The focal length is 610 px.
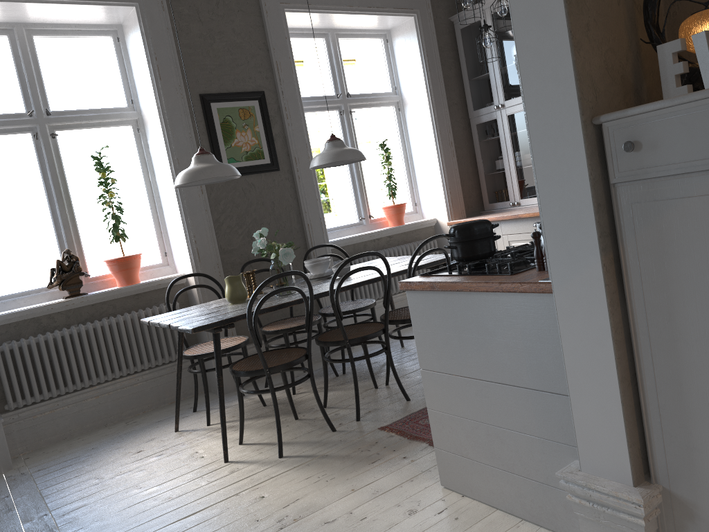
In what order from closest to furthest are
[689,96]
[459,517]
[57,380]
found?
[689,96] → [459,517] → [57,380]

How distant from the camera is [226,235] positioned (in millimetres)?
4536

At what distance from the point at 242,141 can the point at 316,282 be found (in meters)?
1.37

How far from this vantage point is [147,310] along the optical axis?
4.31 meters

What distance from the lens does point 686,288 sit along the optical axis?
149 cm

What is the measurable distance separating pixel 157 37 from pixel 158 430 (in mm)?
2651

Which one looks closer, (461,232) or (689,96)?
(689,96)

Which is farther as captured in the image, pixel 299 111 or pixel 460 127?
pixel 460 127

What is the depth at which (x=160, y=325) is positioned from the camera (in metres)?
3.43

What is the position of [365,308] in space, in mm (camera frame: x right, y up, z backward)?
(-109, -307, -4418)

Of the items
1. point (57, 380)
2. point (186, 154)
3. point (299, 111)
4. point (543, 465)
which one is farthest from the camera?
point (299, 111)

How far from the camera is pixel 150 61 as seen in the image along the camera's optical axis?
421cm

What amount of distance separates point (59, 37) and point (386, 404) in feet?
11.1

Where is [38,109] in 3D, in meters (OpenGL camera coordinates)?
(-2.32, 1.06, -4.15)

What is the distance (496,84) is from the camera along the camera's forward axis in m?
5.60

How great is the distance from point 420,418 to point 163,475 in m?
1.35

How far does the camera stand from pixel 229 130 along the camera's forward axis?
456 cm

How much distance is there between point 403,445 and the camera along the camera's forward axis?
9.71 feet

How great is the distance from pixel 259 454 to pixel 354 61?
8.10 metres

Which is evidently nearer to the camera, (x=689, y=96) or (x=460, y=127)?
(x=689, y=96)

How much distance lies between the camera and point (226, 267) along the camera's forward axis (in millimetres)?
4530

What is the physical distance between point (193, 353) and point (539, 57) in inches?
117

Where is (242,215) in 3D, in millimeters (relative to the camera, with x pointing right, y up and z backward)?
(-1041, 383, -4615)
